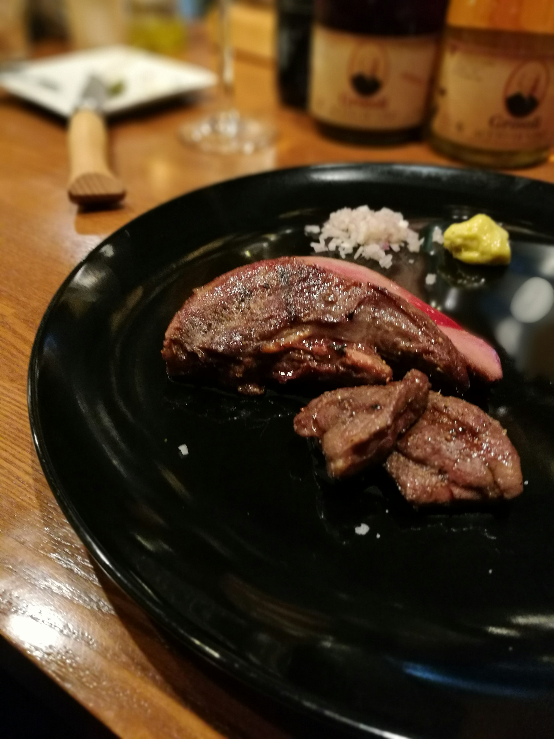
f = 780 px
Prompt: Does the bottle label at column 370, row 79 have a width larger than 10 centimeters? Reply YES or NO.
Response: NO

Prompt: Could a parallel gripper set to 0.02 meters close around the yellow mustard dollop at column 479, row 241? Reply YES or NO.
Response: NO

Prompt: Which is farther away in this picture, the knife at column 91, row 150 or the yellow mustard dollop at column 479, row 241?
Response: The knife is farther.

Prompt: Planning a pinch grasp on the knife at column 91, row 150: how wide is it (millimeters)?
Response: 21 millimeters

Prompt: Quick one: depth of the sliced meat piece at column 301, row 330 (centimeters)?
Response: About 31.1 centimeters from the camera.

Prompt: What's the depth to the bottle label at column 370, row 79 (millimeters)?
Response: Maybe 462 millimeters.

